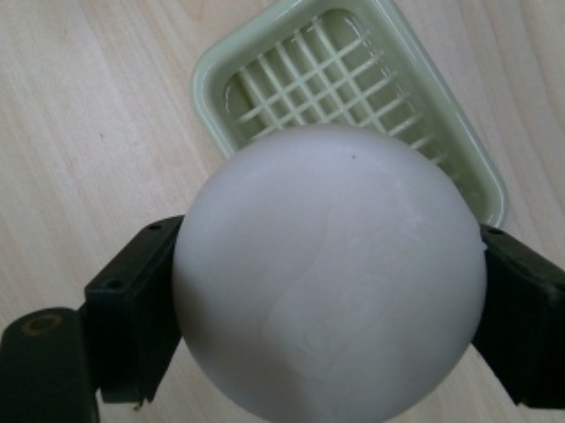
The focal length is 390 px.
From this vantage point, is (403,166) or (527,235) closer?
(403,166)

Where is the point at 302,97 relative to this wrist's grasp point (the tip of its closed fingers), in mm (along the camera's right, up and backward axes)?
(0, 54, -48)

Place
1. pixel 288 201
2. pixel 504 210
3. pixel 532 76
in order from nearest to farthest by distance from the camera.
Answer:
pixel 288 201
pixel 504 210
pixel 532 76

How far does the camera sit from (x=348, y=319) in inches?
2.69

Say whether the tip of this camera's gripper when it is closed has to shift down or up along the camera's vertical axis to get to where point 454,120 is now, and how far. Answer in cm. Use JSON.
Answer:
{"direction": "up", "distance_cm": 4.1}

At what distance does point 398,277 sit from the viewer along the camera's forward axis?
0.068 metres

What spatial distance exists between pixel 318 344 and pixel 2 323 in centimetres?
19.8

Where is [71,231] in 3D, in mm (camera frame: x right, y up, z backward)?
(-104, -10, -187)

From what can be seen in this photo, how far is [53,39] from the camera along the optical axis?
7.01 inches

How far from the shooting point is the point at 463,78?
0.171 meters

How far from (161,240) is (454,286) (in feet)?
0.195

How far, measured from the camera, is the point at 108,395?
7.0cm

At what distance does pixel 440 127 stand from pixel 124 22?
148 millimetres

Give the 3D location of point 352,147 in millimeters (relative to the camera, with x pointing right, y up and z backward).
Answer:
(13, 12, -71)

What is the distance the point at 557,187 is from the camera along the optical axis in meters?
0.174

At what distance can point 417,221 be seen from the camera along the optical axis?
6.9 centimetres

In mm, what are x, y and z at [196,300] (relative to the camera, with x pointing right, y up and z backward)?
(-17, -17, -74)

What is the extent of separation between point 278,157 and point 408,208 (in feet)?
0.083

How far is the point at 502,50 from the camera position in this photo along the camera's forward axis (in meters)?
0.168

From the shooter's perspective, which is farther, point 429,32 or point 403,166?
point 429,32

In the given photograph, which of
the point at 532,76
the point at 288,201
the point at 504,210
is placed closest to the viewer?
the point at 288,201

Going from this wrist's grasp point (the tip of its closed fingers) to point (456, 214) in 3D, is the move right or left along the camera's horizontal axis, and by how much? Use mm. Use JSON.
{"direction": "right", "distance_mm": 25}

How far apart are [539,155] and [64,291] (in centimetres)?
23.5

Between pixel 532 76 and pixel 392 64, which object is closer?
pixel 392 64

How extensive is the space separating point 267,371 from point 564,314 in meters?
0.052

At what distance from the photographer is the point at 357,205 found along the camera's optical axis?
0.068 m

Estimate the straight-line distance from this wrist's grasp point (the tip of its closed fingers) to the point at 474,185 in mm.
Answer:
82
